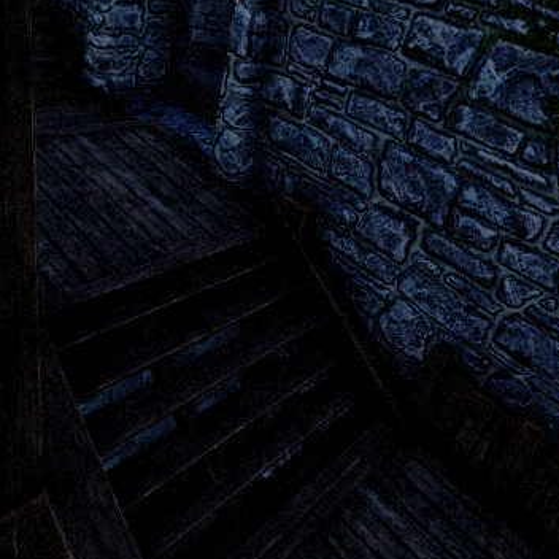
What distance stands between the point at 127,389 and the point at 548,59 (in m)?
5.46

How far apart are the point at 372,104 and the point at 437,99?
2.24ft

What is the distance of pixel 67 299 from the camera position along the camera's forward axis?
432cm

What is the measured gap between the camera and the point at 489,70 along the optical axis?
12.2 feet

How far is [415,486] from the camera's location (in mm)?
5025

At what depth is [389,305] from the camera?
5.30 metres

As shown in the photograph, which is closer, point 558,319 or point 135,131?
point 558,319

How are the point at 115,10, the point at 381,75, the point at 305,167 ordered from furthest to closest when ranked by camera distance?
1. the point at 115,10
2. the point at 305,167
3. the point at 381,75

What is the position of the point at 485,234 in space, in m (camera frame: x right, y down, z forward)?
(1.76, -0.41, 4.27)

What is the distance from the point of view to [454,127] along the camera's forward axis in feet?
13.5

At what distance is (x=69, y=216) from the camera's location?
17.2 feet

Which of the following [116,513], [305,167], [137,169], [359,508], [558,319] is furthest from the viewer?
[137,169]

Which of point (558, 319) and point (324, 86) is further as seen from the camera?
point (324, 86)

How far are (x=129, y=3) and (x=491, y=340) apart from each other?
267 inches

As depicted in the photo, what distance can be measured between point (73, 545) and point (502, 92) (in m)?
4.32

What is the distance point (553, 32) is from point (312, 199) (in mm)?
2899

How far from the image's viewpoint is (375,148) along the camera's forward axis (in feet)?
15.6

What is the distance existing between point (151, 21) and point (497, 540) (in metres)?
7.94

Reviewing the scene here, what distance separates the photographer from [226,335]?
7140mm

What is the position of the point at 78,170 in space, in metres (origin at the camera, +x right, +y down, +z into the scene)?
(-2.36, -1.31, 5.96)

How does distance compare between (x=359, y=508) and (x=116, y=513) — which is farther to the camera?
(x=359, y=508)

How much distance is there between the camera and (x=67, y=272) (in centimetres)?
461

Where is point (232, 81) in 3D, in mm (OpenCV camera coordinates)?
(-530, -2256, 5490)
